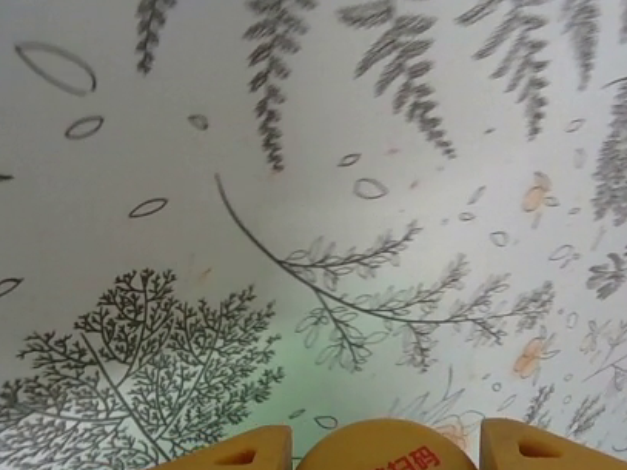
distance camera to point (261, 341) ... 0.12 metres
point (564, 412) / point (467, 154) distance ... 0.16 metres
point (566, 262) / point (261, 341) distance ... 0.11 metres
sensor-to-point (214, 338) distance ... 0.11 metres
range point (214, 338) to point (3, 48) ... 0.06 metres
